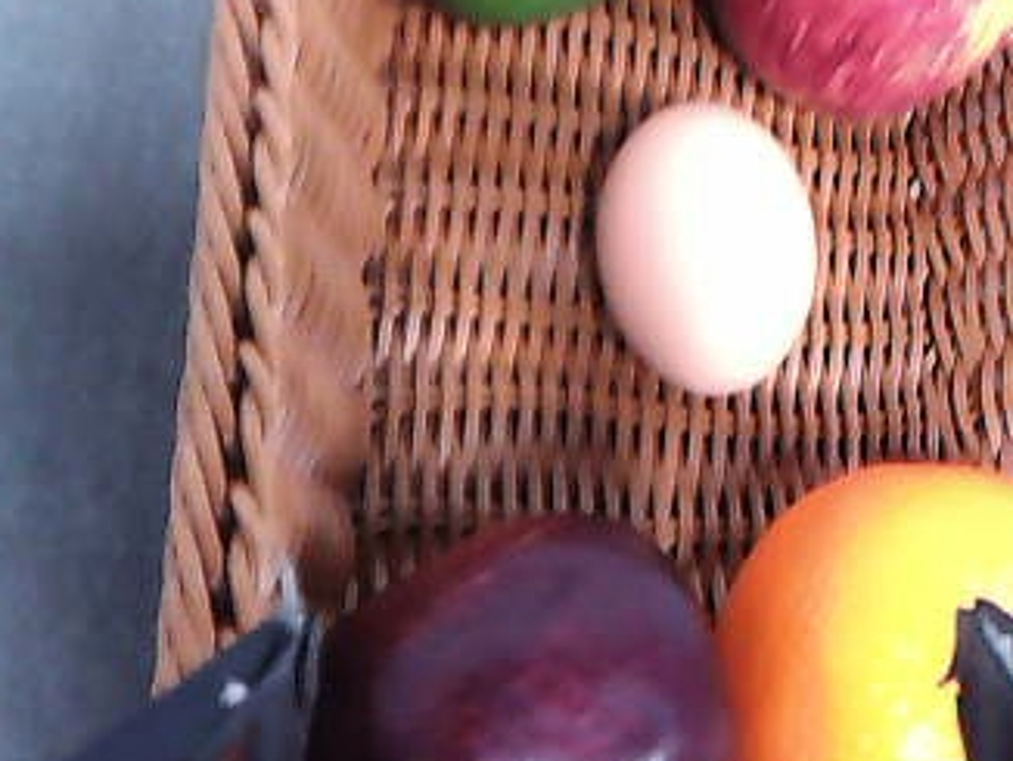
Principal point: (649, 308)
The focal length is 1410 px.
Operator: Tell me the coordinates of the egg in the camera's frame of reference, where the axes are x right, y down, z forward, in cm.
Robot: (1.0, -1.8, 26.9)
